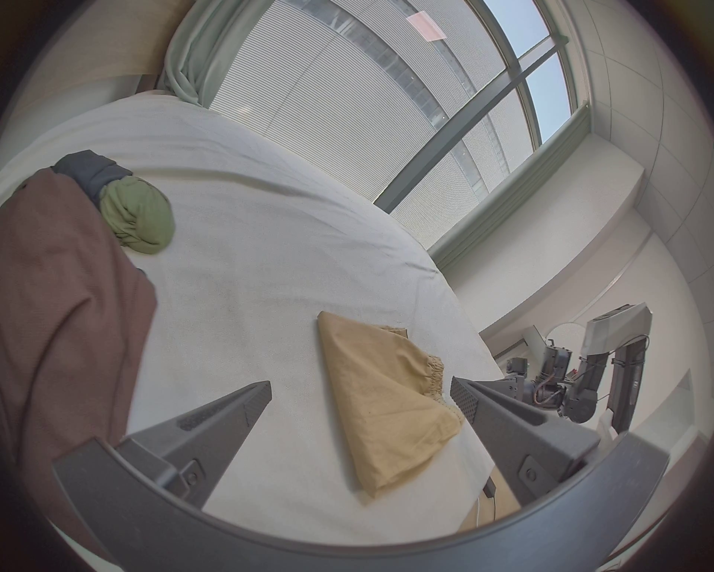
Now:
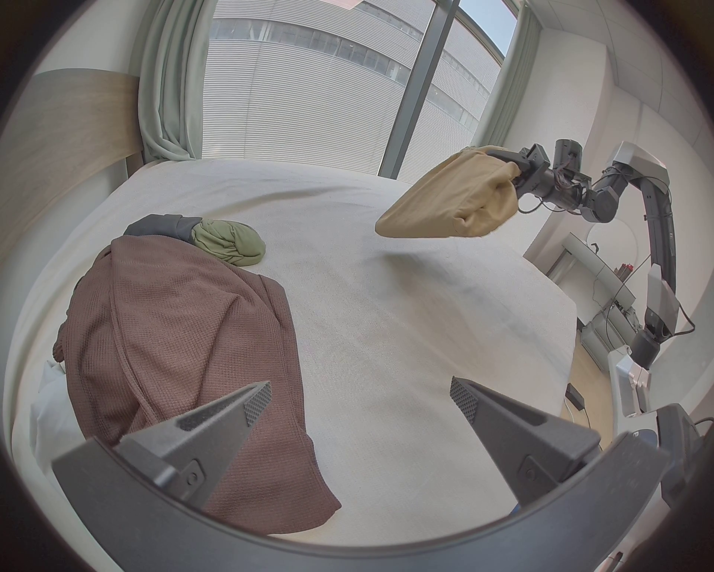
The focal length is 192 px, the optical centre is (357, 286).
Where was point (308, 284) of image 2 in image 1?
[192, 308]
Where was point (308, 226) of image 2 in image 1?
[246, 228]
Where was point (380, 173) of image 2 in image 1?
[377, 202]
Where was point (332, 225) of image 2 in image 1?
[277, 238]
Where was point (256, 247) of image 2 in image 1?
[158, 233]
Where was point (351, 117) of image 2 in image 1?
[372, 136]
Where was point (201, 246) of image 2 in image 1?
[102, 211]
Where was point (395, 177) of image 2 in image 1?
[389, 211]
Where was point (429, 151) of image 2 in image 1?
[431, 201]
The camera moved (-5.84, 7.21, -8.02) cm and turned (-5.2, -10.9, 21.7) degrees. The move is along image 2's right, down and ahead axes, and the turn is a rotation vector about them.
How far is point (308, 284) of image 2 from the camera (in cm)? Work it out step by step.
Same point in image 1: (192, 308)
Lens distortion: too large to triangulate
Depth ≈ 29.4 cm
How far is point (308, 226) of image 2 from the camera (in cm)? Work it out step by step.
Same point in image 1: (246, 228)
Lens distortion: too large to triangulate
Depth ≈ 42.1 cm
